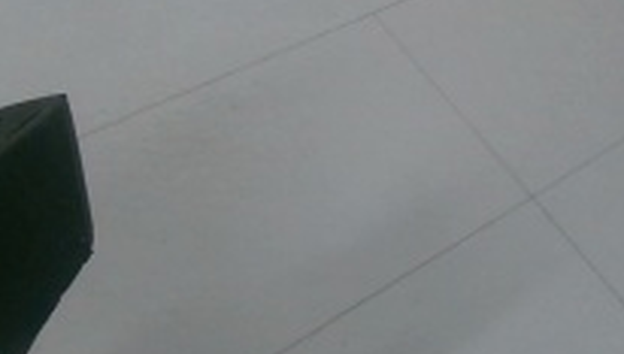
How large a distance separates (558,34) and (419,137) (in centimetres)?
7.7

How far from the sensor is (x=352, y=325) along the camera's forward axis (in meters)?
0.19

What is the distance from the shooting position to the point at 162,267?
194mm

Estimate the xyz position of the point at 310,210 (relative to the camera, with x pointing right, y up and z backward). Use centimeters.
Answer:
(0.0, -1.0, -20.5)

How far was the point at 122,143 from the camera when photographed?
0.21 metres

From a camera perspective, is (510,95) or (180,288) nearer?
(180,288)

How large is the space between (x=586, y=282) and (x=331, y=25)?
5.01 inches

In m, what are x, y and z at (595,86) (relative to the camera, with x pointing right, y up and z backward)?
(0.104, 0.033, -0.234)

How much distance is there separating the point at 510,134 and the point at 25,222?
178mm

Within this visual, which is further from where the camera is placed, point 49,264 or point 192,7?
point 192,7

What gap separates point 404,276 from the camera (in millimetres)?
194

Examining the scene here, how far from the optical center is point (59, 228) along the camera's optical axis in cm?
8.2

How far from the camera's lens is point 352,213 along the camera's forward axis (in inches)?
8.05

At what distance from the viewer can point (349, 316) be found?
0.19 metres

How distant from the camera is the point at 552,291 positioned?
19.2 centimetres

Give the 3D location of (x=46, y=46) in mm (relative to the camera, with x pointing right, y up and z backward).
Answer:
(-90, 45, -235)

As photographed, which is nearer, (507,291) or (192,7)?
(507,291)

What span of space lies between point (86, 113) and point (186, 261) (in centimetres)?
6.4

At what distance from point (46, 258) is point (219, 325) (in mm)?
110

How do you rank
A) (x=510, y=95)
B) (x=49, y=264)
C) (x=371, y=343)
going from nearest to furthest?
(x=49, y=264)
(x=371, y=343)
(x=510, y=95)

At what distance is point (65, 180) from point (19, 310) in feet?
0.05

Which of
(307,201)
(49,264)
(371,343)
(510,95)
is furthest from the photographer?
(510,95)

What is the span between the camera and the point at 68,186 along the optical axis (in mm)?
84
